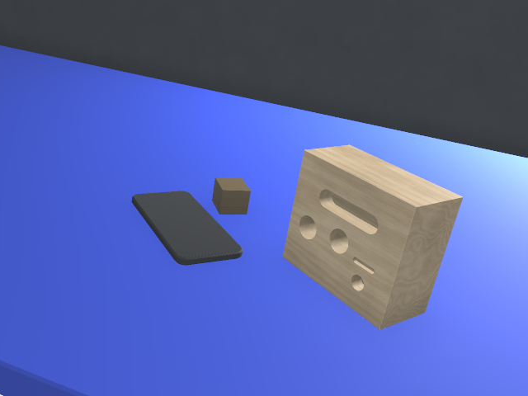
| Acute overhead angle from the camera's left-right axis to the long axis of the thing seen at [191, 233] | 60° |
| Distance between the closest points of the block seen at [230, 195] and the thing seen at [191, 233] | 1.7 centimeters |
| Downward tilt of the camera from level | 23° |
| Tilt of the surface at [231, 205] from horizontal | 90° |
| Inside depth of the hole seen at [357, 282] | 1.3 centimeters |
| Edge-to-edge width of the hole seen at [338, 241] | 2.2 centimeters |
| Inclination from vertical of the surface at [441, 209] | 0° |
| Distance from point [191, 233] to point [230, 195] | 8.2 centimeters |
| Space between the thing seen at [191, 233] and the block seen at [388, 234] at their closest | 4.1 centimeters |
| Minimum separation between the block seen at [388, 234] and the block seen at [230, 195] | 9.1 centimeters |
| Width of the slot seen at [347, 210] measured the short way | 1.7 centimeters |
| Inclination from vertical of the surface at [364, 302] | 0° |
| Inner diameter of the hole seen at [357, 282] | 1.4 centimeters |
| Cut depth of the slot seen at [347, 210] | 1.5 centimeters |
